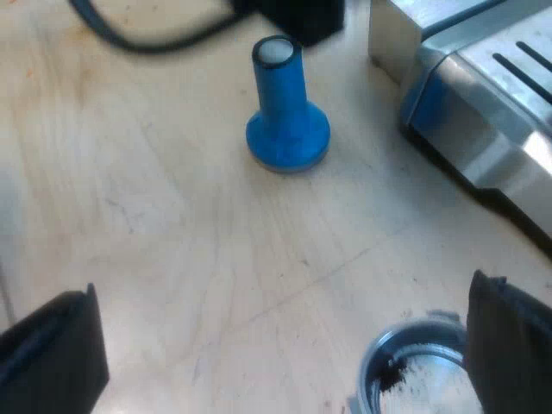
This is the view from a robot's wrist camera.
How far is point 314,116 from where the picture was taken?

31.3 cm.

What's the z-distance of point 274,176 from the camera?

31.3 cm.

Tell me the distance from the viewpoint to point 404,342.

22.4 cm.

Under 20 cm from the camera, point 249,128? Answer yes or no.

No.

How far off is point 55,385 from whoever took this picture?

8.5 cm.

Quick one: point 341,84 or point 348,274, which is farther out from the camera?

Point 341,84.

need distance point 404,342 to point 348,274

5.7 cm.

